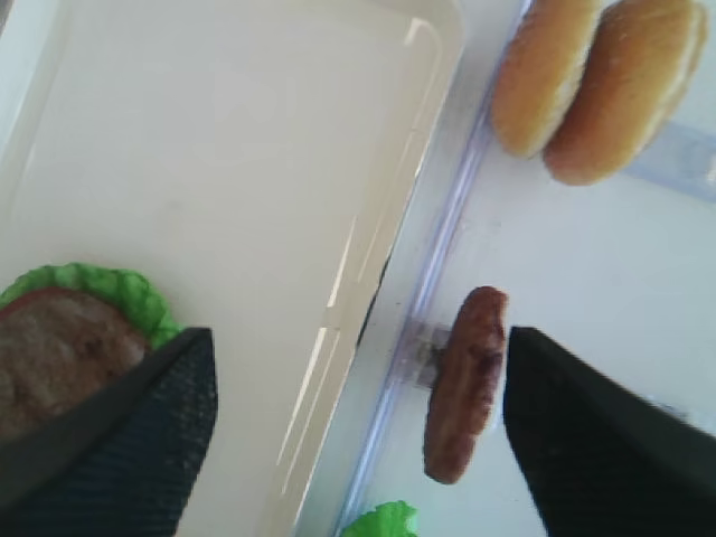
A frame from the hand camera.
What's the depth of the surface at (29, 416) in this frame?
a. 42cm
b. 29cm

b

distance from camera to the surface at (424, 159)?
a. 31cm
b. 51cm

a

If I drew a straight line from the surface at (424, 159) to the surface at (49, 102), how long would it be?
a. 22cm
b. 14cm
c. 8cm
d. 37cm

a

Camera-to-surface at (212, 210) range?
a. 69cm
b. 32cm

b

